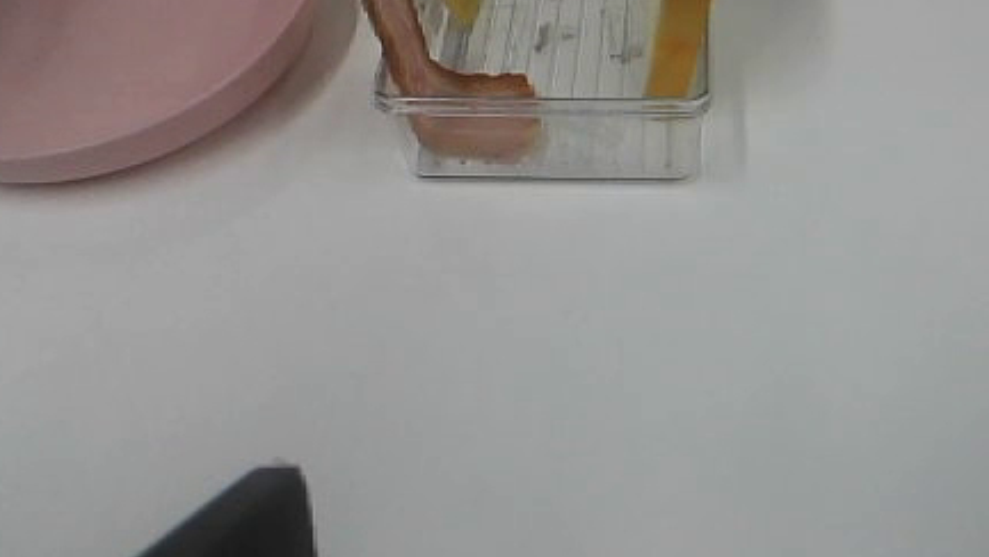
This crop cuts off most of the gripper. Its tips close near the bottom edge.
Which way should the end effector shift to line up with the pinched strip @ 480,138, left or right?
left

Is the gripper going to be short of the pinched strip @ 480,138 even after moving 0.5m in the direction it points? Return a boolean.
false

